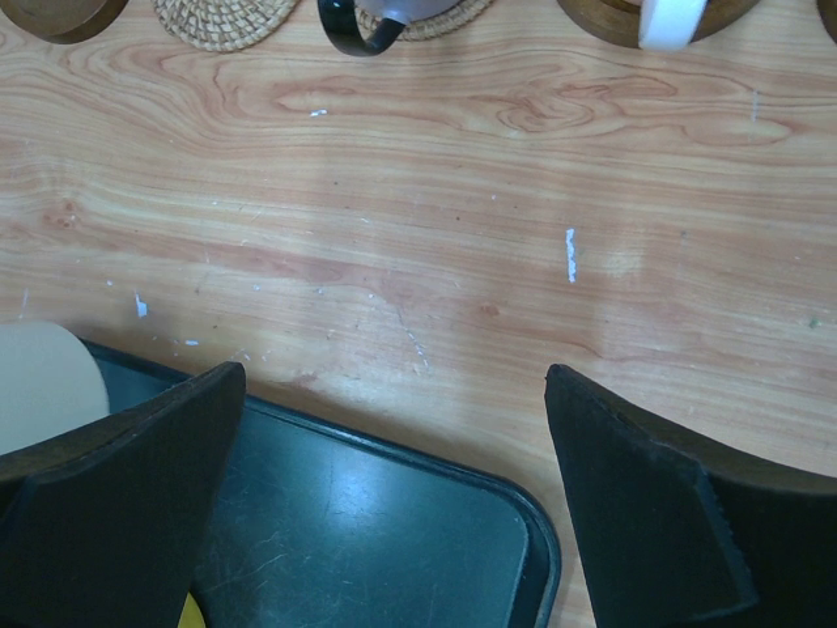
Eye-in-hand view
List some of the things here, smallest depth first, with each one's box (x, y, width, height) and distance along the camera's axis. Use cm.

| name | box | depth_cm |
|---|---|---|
| woven coaster | [358, 0, 135, 42] | 25.5 |
| dark green tray | [89, 344, 471, 284] | 28.0 |

